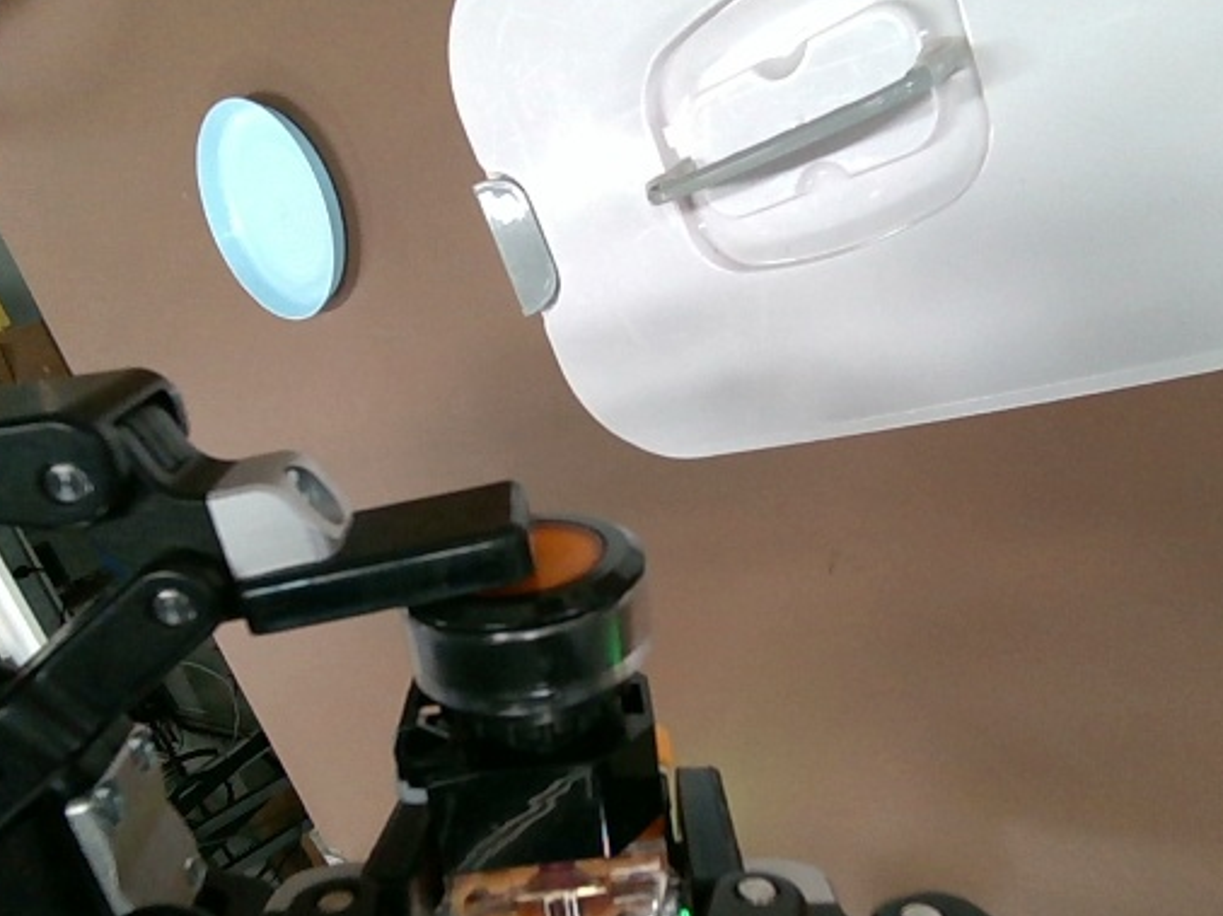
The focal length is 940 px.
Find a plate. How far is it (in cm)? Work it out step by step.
Position in the image: (269, 194)
Edge pixels: (219, 102), (321, 307)
Size in pixels = √((321 - 219)² + (307 - 102)²) = 229 px
Actual size ≈ 18.5 cm
Depth = focal length × actual size / size in pixels = 940 × 18.5 / 229 = 75.9 cm
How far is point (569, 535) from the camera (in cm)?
15.0
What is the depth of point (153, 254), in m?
0.98
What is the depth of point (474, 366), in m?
0.73
